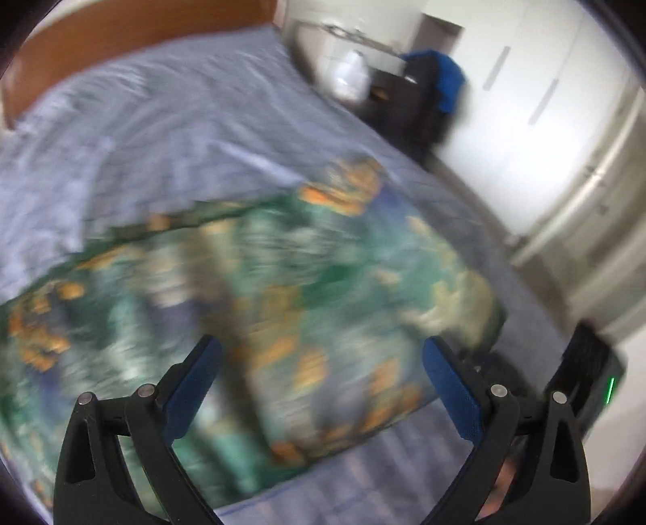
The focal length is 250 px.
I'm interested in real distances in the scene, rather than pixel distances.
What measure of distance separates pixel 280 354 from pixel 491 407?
177mm

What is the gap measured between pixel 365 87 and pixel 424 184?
121.8 cm

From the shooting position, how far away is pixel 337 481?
0.163m

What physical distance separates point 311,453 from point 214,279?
0.611 feet

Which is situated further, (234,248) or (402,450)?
(234,248)

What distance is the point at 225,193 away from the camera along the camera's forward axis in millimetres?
346

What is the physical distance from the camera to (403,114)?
4.226 feet

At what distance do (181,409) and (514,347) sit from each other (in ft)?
1.551

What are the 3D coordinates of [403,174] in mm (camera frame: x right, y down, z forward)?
(183, -213, 514)

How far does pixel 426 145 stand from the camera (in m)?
1.521

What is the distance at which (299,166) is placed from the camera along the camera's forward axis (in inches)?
16.93

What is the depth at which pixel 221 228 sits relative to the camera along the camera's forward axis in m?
0.282

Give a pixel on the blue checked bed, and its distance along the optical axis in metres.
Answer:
(170, 133), 0.429 metres

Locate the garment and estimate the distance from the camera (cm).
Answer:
(259, 323), 21.7 cm

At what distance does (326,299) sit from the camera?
0.811 ft

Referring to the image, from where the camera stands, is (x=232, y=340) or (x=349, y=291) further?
(x=349, y=291)

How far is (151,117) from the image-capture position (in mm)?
460

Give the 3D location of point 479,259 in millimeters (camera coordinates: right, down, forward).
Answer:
(307, -20, 419)

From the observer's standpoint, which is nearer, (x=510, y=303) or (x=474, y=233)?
(x=510, y=303)
